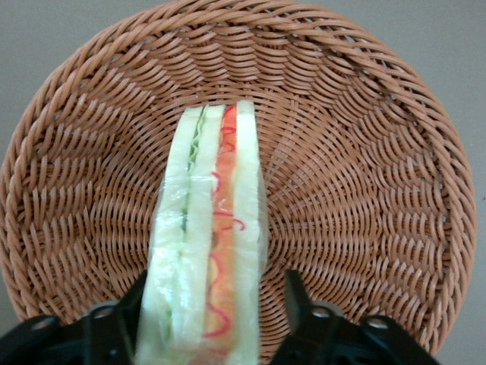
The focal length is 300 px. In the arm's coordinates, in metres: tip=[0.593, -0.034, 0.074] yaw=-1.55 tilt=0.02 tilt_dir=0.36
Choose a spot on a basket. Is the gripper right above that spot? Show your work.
Basket: at (364, 190)
Spot straight below the gripper: (223, 280)
Offset right in the image: about 0.100 m
Offset up in the image: about 0.040 m
Image right, in the arm's axes = (cos(yaw), sin(yaw)) = (cos(-1.55), sin(-1.55)) = (0.021, -1.000)
Image up, in the arm's axes = (-sin(yaw), cos(yaw)) = (1.000, 0.021)
Move = offset right * image right + offset up * image up = 0.100 * (0.021, -1.000) + 0.040 * (1.000, 0.021) = (0.042, -0.099) m
New position = tip + move = (0.593, -0.034) + (0.042, -0.099) = (0.635, -0.133) m
Length of the move = sqrt(0.042^2 + (-0.099)^2) = 0.108 m
Lined up (within 0.02 m)? 0.108 >= 0.02, so no
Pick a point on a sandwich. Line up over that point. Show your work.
Sandwich: at (209, 251)
Spot straight below the gripper: (223, 280)
Offset right in the image: about -0.003 m
Offset up in the image: about 0.029 m
Image right, in the arm's axes = (cos(yaw), sin(yaw)) = (cos(-1.55), sin(-1.55)) = (0.021, -1.000)
Image up, in the arm's axes = (-sin(yaw), cos(yaw)) = (1.000, 0.021)
Move = offset right * image right + offset up * image up = -0.003 * (0.021, -1.000) + 0.029 * (1.000, 0.021) = (0.029, 0.004) m
New position = tip + move = (0.593, -0.034) + (0.029, 0.004) = (0.622, -0.030) m
Length of the move = sqrt(0.029^2 + 0.004^2) = 0.029 m
Lined up already (within 0.02 m)? 0.029 >= 0.02, so no
